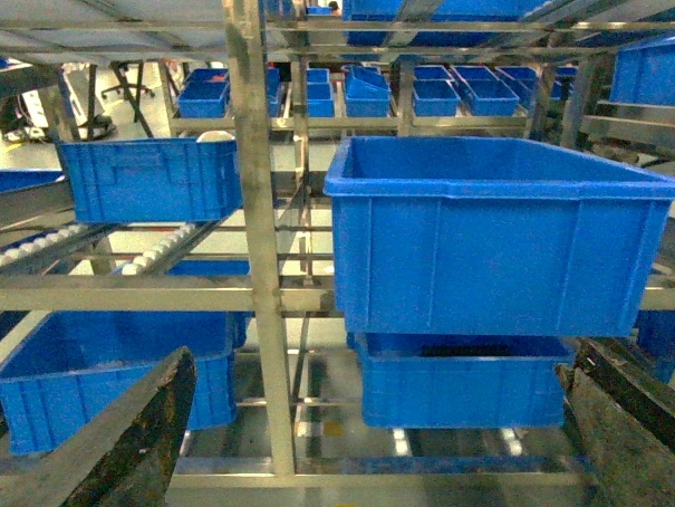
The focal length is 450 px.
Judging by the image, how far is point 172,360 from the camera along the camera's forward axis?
9.1cm

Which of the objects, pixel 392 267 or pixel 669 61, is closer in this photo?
pixel 392 267

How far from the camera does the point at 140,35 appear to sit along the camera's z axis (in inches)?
31.12

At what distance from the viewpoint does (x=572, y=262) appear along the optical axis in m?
0.448

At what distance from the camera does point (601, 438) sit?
90 millimetres

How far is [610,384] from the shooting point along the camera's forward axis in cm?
8.6

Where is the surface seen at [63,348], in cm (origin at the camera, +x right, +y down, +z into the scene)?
(-63.8, 22.3, 105.8)

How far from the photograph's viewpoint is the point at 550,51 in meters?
0.978

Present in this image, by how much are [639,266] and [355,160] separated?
53.6 centimetres

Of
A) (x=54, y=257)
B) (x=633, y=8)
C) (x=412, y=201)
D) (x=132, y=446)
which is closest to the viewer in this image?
(x=132, y=446)

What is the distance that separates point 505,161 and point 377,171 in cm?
24.6

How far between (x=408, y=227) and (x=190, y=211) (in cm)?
62.2

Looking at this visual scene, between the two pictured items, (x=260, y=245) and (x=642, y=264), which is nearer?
(x=642, y=264)

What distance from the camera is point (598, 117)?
1094mm

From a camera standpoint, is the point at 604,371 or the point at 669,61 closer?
the point at 604,371

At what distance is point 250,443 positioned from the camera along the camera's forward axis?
115.1 cm

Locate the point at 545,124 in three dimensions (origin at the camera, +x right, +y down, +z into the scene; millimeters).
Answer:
(559, -348, 1209)

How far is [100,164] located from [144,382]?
3.106 feet

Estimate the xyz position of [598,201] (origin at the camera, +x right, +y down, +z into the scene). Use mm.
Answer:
(246, -49, 421)

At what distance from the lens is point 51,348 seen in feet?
3.330

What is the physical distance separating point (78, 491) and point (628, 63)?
1.473 meters

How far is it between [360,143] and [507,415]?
62.7 cm

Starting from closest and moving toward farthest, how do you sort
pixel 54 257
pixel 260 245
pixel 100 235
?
pixel 260 245
pixel 54 257
pixel 100 235
